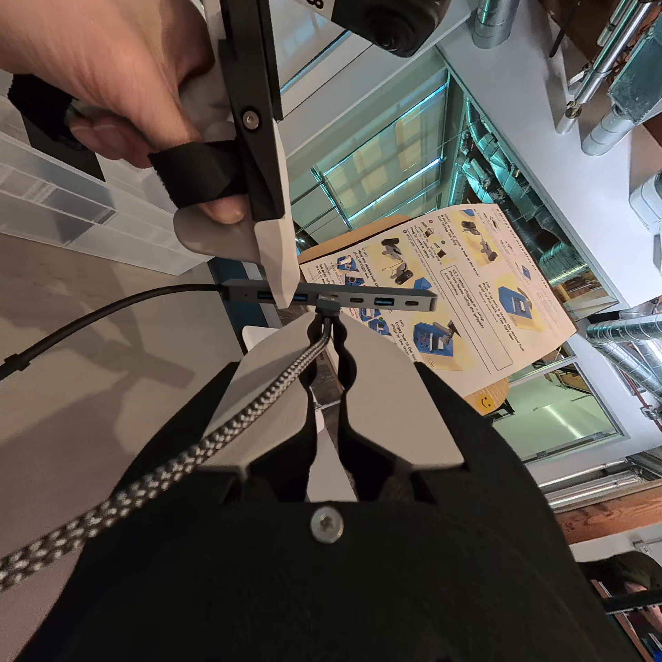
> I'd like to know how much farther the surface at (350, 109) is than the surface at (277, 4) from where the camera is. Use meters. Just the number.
0.58
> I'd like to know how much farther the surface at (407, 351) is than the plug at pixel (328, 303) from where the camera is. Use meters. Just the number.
0.28
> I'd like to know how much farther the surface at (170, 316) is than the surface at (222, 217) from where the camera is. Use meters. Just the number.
0.22
